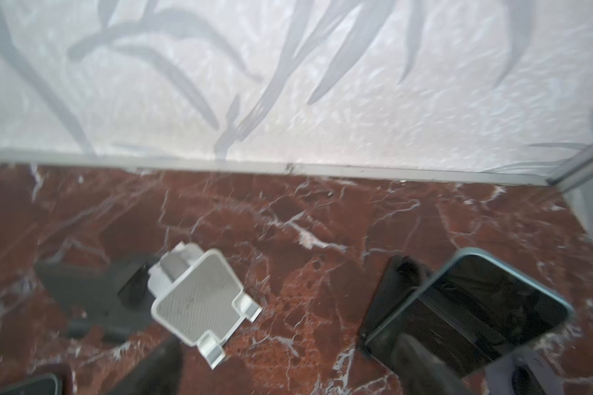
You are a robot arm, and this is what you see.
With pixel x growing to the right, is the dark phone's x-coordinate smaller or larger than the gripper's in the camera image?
larger
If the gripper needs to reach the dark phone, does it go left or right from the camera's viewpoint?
right
